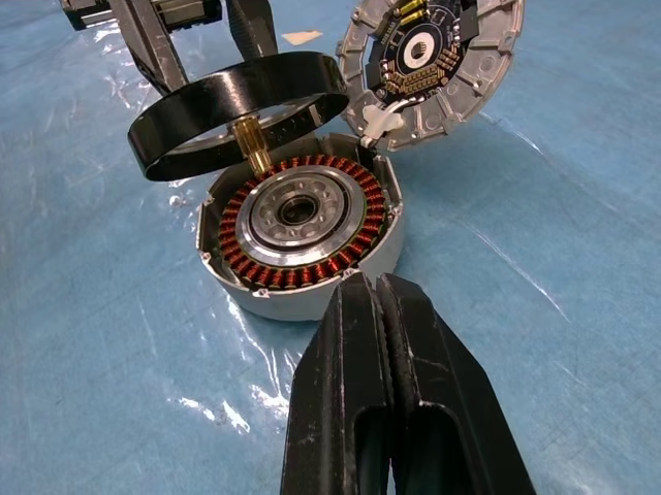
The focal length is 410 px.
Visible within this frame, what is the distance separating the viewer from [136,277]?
219 millimetres

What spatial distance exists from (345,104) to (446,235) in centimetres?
7.9

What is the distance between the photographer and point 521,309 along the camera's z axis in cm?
17.1

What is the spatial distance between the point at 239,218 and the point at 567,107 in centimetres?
20.1

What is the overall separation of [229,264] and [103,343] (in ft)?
0.267

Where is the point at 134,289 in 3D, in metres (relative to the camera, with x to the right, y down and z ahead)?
(-0.100, 0.020, 0.215)

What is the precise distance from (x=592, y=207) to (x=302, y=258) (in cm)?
14.2

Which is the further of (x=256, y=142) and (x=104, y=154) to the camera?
(x=104, y=154)

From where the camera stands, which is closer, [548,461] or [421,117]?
[548,461]

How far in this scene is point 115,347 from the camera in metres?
0.196

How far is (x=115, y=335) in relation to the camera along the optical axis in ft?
0.656

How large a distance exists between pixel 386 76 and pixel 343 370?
0.165 meters

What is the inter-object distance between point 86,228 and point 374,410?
24.7 centimetres

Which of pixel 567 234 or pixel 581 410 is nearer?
pixel 581 410

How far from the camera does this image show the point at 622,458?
0.444 ft

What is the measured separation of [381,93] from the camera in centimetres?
19.3

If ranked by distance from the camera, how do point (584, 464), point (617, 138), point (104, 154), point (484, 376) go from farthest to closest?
point (104, 154) → point (617, 138) → point (584, 464) → point (484, 376)

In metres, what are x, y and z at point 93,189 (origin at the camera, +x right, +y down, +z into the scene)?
(-0.155, -0.041, 0.272)

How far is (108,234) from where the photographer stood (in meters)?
0.243

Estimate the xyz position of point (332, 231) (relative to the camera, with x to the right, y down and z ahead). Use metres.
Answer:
(0.003, -0.008, 0.173)

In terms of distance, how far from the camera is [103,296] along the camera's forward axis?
0.708 feet

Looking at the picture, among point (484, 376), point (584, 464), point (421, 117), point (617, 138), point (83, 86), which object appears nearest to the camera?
point (484, 376)

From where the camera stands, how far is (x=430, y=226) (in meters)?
0.203
